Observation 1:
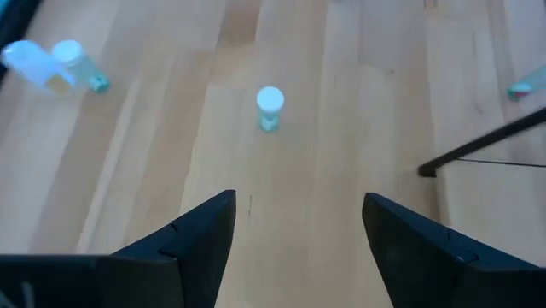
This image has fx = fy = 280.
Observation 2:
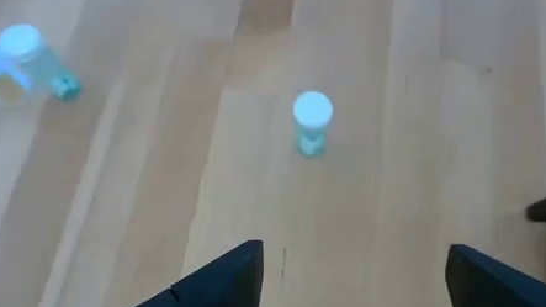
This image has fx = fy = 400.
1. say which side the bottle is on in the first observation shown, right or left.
left
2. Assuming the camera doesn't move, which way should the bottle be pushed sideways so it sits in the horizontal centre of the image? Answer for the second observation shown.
right
